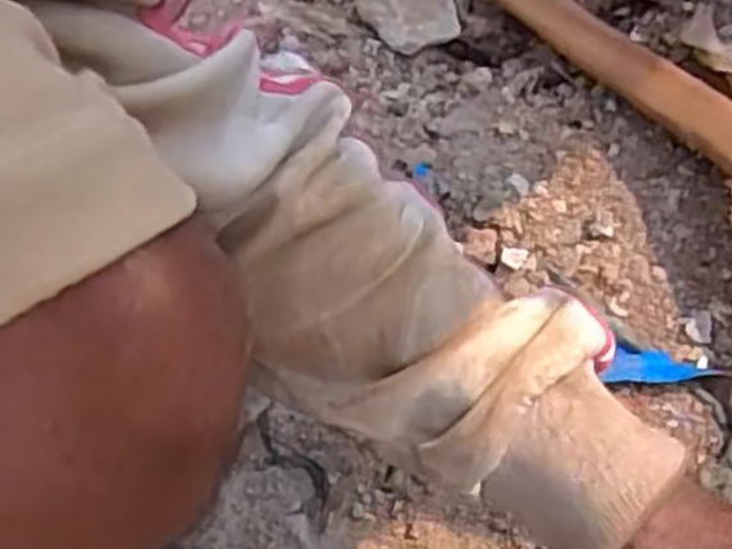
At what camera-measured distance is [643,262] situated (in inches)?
24.31

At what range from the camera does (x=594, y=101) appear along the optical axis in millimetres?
693

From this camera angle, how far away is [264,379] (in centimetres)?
39.1

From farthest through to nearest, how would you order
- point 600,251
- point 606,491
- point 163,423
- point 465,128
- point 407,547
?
point 465,128, point 600,251, point 407,547, point 606,491, point 163,423

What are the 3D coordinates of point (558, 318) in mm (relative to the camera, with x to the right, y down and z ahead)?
(68, 16, 344)

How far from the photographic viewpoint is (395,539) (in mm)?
560

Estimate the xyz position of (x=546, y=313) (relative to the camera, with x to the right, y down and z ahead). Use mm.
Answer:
(66, 14, 354)

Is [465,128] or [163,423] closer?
[163,423]

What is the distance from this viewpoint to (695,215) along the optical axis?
62.0 centimetres

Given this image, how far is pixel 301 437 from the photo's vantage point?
23.70 inches

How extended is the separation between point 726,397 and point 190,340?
47.0 centimetres

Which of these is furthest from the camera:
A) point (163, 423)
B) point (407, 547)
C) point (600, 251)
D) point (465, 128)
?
point (465, 128)

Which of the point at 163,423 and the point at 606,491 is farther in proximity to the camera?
the point at 606,491

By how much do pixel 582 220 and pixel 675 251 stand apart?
64 millimetres

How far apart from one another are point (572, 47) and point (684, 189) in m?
0.142

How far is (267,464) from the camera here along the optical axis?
59.7 centimetres

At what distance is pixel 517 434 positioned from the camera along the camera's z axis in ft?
1.078

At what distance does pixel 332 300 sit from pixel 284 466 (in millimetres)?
272

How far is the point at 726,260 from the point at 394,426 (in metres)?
0.335

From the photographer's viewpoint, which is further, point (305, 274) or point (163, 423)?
point (305, 274)

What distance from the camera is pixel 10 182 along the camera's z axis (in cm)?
14.2

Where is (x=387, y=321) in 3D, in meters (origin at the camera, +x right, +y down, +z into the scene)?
(0.008, 0.016, 0.345)

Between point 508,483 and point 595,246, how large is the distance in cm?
31.6
